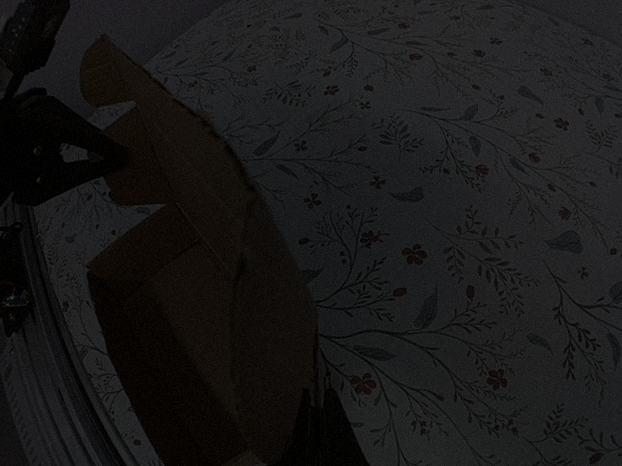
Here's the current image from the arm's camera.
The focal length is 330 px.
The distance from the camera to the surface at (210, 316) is 241 mm.
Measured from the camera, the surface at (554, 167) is 225 mm away.
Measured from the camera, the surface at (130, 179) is 209 mm away.
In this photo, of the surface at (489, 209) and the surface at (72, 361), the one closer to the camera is the surface at (489, 209).
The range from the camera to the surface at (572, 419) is 146 mm.
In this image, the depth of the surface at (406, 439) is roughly 175 mm.
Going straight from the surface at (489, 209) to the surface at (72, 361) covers 413 mm.
